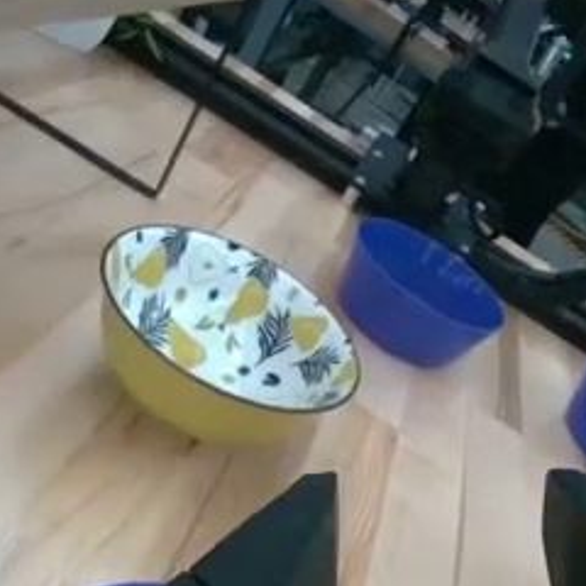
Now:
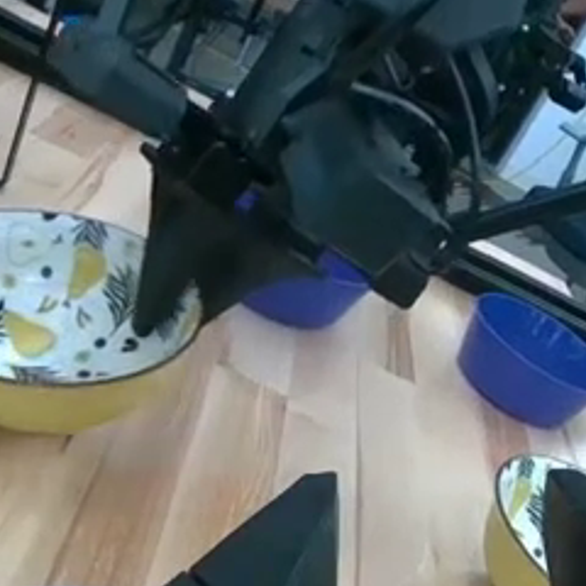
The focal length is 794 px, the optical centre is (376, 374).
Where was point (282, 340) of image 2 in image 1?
[398, 374]
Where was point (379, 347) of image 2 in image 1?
[491, 395]
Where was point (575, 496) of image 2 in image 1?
on the gripper
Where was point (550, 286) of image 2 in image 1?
out of view
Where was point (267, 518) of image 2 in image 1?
on the gripper
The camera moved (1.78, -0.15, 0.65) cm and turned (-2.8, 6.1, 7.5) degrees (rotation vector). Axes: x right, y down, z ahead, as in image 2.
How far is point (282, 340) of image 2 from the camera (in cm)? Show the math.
In image 1: (398, 374)
Lens distortion: small
Corrected for the turn = (398, 374) rotated by (2.8, -6.1, -7.5) degrees = (311, 338)
Disparity in x = 311 - 282 = 29 px
Pixels from centre = 311 - 376 = -65 px
Depth = (focal length * move right - pixels from centre * move ahead) / disparity = (794 * 1.78 - (-65) * 0.65) / 29 = (1413.32 - (-42.25)) / 29 = 1455.57 / 29 = 50.2 cm
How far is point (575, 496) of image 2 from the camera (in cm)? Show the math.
In image 1: it moves with the camera, so can't triangulate
Depth by eye ≈ 9.6 cm
